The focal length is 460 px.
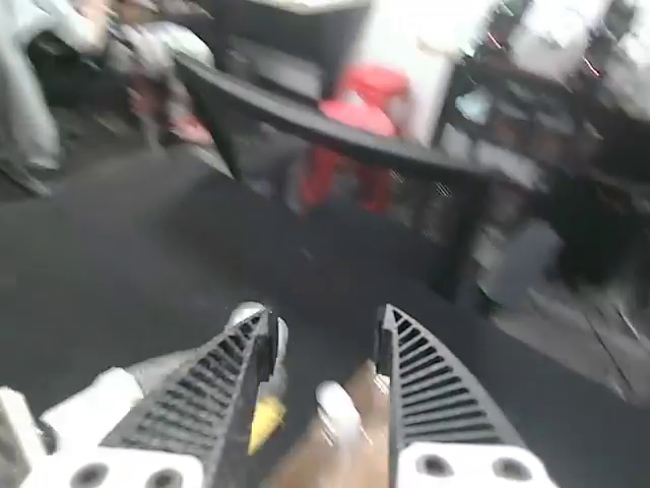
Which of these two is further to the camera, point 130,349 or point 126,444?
point 130,349

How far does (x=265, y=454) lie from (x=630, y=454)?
1.044 feet

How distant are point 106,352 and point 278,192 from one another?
12.12 inches

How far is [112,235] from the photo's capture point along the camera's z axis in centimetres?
57.4

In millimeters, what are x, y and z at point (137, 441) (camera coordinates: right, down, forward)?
(-32, 35, 81)

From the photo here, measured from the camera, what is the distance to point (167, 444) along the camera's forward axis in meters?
0.08

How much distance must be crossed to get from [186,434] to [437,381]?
0.05 metres

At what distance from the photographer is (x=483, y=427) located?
0.279ft

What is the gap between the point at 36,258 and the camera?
540mm

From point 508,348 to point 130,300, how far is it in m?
0.40

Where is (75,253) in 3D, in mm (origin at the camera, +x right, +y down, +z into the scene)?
(-288, 16, 549)

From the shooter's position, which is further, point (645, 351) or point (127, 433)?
point (645, 351)

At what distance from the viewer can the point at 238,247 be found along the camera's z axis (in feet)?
1.86

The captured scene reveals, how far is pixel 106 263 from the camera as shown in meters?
0.54

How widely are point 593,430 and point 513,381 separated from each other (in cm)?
7.6

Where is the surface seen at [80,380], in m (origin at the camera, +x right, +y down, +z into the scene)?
(-0.220, 0.130, 0.428)

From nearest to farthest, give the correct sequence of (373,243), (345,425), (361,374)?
(345,425)
(361,374)
(373,243)

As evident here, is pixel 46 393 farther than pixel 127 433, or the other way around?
pixel 46 393

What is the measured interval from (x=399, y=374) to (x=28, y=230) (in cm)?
60.9

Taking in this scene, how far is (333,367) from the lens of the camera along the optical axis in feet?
1.47

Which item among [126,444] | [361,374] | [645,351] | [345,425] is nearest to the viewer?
[126,444]

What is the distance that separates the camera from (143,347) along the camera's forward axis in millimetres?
457

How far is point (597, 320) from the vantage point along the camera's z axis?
54.95 inches
